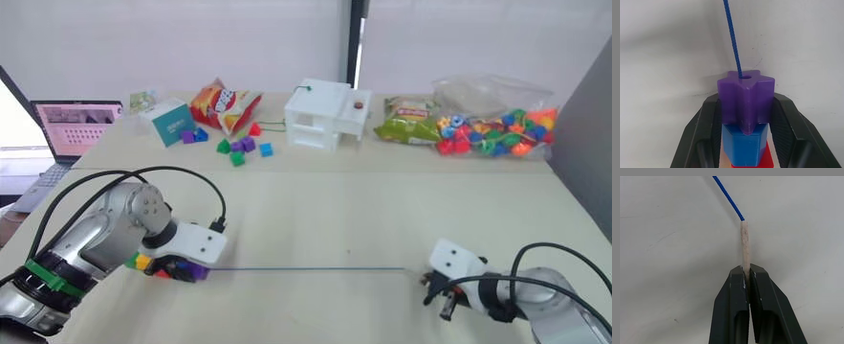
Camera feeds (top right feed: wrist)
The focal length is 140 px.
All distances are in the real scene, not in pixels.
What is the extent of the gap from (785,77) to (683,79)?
0.247ft

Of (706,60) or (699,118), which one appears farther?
(706,60)

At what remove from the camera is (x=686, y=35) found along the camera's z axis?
3.51 inches

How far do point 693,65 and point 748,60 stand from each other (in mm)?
39

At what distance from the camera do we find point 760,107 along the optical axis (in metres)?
0.082

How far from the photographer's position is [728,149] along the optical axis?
101mm

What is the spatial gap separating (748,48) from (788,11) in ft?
0.105

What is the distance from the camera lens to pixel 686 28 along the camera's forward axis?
87mm

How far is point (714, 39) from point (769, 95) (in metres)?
0.050

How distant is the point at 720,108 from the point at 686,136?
0.026m

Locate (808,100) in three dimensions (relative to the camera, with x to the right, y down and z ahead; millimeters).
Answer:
(59, 12, 105)

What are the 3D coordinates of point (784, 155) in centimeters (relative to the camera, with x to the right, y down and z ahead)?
(2.6, 3.5, 6.7)

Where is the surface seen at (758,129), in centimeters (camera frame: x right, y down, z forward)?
(1.7, 2.9, 8.8)

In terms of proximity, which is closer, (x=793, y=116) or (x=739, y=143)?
(x=793, y=116)

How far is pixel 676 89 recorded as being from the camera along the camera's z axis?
0.108m

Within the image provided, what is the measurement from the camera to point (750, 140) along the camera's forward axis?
8.8cm

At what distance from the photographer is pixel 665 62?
0.323 ft

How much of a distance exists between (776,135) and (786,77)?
42mm

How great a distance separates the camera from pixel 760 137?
87 millimetres

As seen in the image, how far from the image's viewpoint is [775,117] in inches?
3.08
